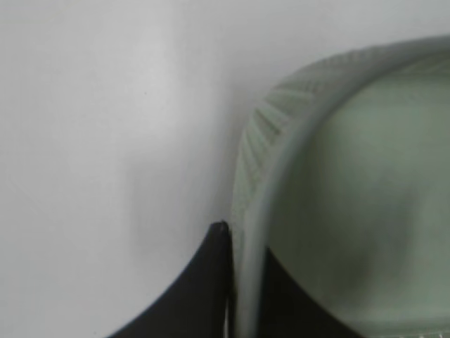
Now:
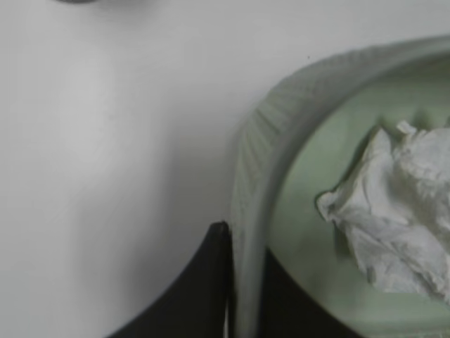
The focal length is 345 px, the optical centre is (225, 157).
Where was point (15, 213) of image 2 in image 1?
[116, 145]
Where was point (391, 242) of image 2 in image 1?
out of view
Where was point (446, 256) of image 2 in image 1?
out of view
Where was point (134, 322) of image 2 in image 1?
on the gripper
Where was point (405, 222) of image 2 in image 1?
out of view
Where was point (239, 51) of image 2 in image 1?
out of view
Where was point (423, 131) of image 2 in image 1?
out of view
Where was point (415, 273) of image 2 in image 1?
out of view
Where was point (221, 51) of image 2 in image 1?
out of view
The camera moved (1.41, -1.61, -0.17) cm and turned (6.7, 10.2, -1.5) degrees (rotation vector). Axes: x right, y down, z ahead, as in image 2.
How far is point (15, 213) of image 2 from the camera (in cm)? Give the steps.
Match in image 1: (116, 145)
Lens distortion: small
Corrected for the turn = (116, 145) rotated by (-6.7, -10.2, 1.5) degrees = (43, 182)
Shift in y = 182 - 213 = -31 px
Pixels from centre = 182 - 157 = 25 px
Depth = (focal length * move down - pixels from centre * move ahead) / shift = (345 * (-1.61) - 25 * (-0.17)) / (-31) = (-555.45 - (-4.25)) / (-31) = -551.2 / (-31) = 17.8 cm
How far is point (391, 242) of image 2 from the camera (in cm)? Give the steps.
Match in image 1: out of view, so can't triangulate
Estimated depth ~ 18.3 cm
